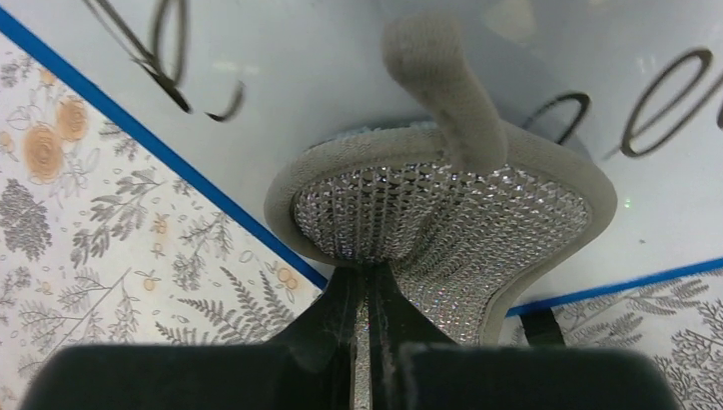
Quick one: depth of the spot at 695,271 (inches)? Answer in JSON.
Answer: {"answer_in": 5.6}
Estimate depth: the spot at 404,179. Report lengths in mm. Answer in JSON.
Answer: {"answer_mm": 116}
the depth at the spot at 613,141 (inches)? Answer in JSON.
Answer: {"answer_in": 4.3}
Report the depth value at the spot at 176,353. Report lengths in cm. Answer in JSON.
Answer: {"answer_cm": 3.4}
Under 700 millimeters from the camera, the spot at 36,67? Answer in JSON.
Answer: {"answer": true}
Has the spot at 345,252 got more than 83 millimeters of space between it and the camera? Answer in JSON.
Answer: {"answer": true}
